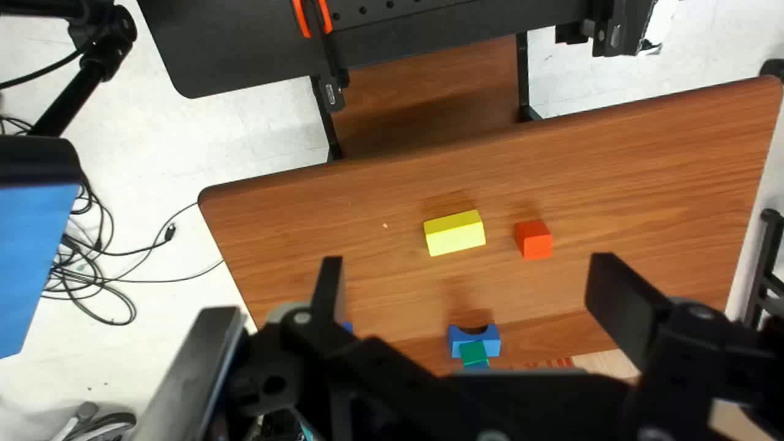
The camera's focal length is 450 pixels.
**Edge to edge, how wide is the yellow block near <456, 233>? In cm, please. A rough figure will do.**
About 4 cm across.

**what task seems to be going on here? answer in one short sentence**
a gripper seems to be set up to handle the colored blocks on the table.

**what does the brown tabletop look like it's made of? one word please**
wood

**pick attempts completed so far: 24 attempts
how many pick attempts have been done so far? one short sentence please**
24 attempts have been completed so far.

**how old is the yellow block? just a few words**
can't tell from the photo

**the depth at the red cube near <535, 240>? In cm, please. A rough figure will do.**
Close to 48 cm.

